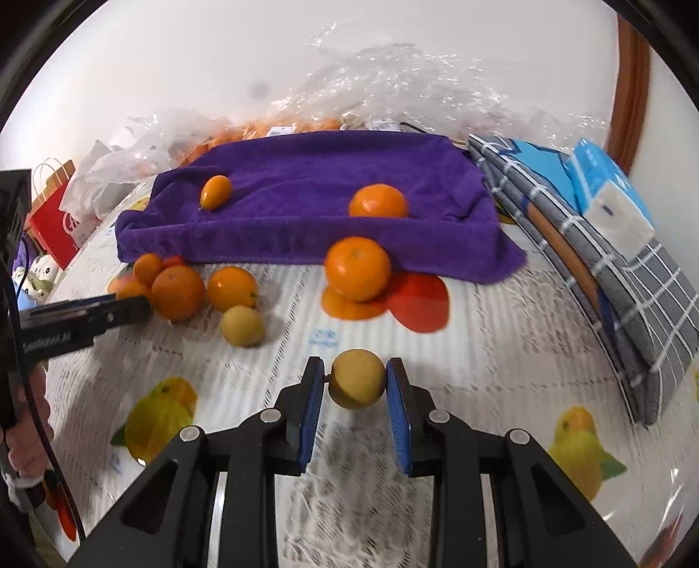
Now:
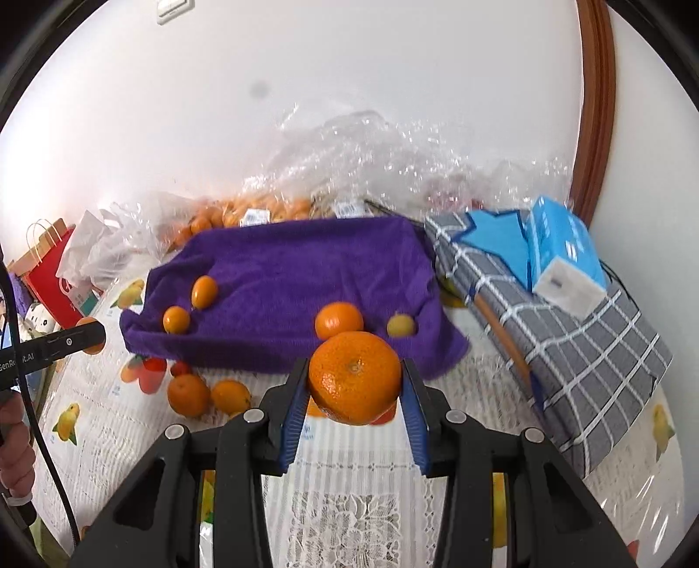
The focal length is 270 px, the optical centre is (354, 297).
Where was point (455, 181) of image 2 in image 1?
[493, 118]
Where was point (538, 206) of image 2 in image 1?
[580, 146]
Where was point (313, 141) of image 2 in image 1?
[347, 66]
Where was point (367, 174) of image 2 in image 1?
[404, 100]
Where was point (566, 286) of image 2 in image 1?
[617, 216]
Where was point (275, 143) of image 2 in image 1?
[306, 68]
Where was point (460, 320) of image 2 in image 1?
[511, 234]
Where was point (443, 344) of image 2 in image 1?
[500, 247]
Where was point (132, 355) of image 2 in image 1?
[124, 265]
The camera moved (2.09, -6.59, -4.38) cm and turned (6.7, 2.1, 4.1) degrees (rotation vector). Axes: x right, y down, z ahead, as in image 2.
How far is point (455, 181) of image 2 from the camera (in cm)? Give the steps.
Match in image 1: (493, 118)
Lens distortion: too large to triangulate
Depth: about 39.4 cm
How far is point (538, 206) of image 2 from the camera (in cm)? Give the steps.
Match in image 1: (580, 146)
Lens distortion: too large to triangulate
Depth: about 29.2 cm
